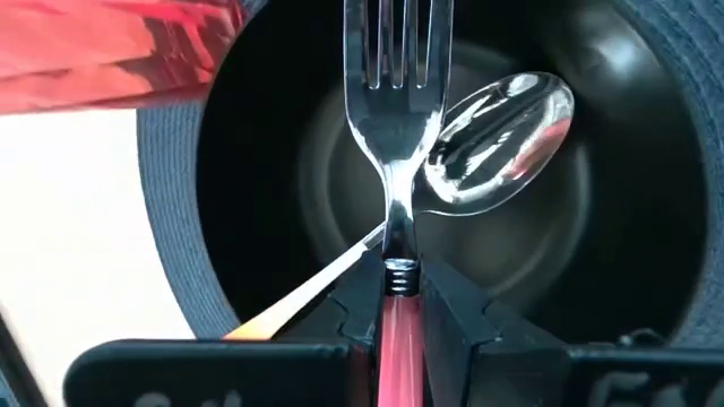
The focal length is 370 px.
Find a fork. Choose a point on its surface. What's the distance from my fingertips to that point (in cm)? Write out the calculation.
Where the fingertips would meet: pixel (399, 271), depth ≈ 11.0 cm
Fork: pixel (396, 89), depth ≈ 11.1 cm
Forward = object depth - fingertip depth = 11.1 - 11.0 = 0.1 cm
Right of the fingertips ≈ -0.1 cm
Down from the fingertips ≈ -5.5 cm
Distance = √(forward² + right² + down²) = √(0.1² + (-0.1)² + (-5.5)²) = 5.5 cm
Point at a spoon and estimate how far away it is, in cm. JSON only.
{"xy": [503, 133], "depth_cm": 14.7}
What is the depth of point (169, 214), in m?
0.26
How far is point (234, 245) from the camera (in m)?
0.17
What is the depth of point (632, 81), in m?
0.13
